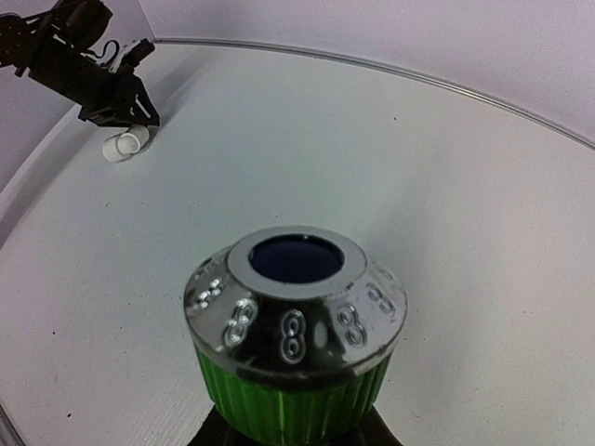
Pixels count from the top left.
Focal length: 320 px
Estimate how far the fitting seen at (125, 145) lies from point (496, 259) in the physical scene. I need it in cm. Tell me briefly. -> It comes to 48.8 cm.
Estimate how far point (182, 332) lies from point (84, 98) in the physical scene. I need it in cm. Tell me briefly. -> It comes to 31.1 cm.
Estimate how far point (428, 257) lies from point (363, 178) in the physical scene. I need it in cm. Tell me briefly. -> It comes to 11.2 cm.
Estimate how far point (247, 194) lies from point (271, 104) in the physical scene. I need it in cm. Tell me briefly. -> It comes to 15.7 cm.
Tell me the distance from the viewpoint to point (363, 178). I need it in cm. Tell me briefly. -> The camera is 34.4 cm from point (363, 178).
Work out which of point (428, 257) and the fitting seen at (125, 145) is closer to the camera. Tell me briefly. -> Point (428, 257), by the look of it.
